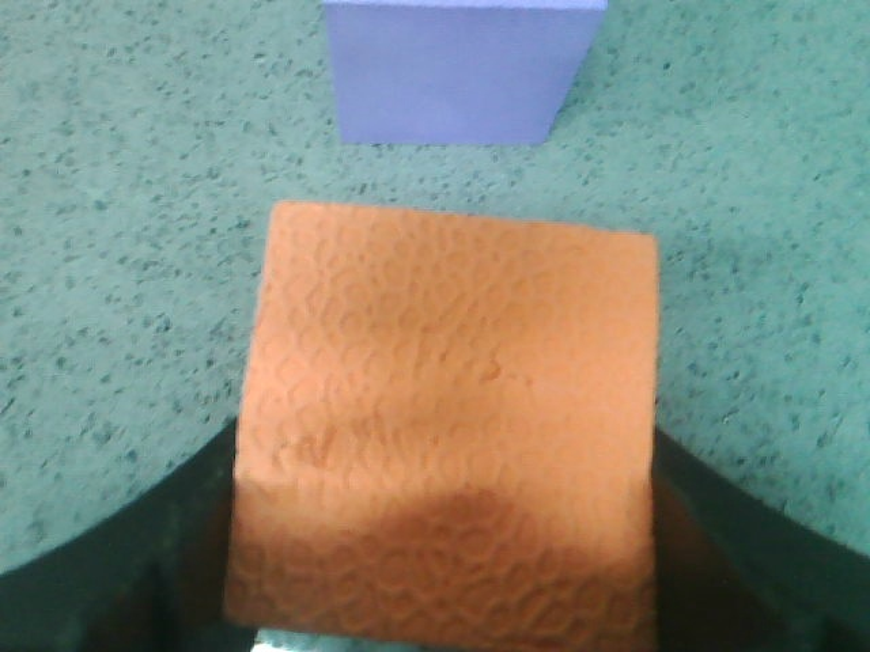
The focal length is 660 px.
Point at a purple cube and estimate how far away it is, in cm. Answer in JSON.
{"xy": [427, 71], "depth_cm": 16.2}
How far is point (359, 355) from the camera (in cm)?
9.4
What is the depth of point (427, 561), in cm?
8.7
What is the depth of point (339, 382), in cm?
9.3
